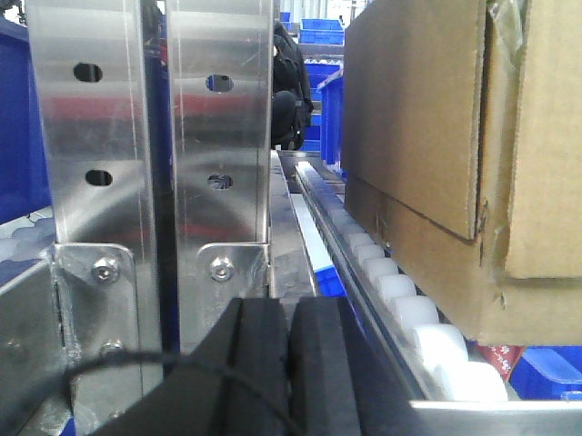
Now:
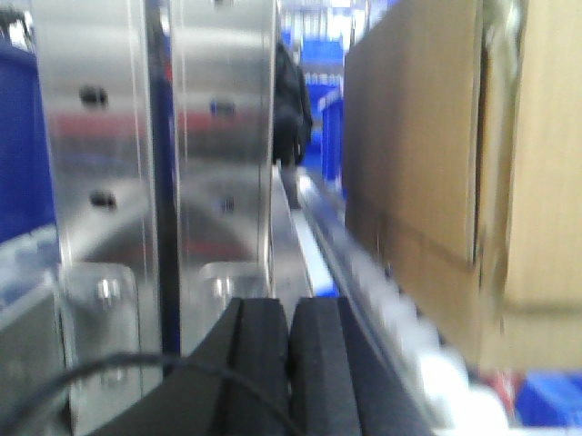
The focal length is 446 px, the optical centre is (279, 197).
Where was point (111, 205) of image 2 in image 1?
[107, 183]
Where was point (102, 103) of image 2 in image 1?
[96, 81]
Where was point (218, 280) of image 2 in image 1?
[217, 259]
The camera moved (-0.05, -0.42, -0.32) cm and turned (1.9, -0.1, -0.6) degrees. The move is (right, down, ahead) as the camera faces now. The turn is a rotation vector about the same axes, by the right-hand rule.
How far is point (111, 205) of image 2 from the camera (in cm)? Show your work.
Same point in image 1: (107, 183)
Lens distortion: small
Corrected for the turn = (107, 183) rotated by (-1.9, 0.1, 0.6) degrees = (108, 196)
Shift in y = 196 - 205 = -9 px, too small to triangulate
Estimated depth ≈ 22.8 cm
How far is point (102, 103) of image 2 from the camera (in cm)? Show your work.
Same point in image 1: (96, 81)
Lens distortion: small
Corrected for the turn = (96, 81) rotated by (-1.9, 0.1, 0.6) degrees = (100, 95)
Shift in y = 95 - 103 = -8 px, too small to triangulate
Estimated depth ≈ 21.3 cm
